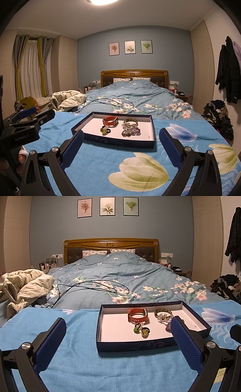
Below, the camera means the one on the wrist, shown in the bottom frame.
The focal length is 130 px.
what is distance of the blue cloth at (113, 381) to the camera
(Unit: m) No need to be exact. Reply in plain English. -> Estimated at 0.2 m.
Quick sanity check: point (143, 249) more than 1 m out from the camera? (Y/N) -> Y.
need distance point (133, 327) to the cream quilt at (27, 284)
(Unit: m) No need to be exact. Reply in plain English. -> Roughly 0.8 m in a straight line.
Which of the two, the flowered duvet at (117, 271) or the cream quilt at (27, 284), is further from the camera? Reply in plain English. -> Farther: the flowered duvet
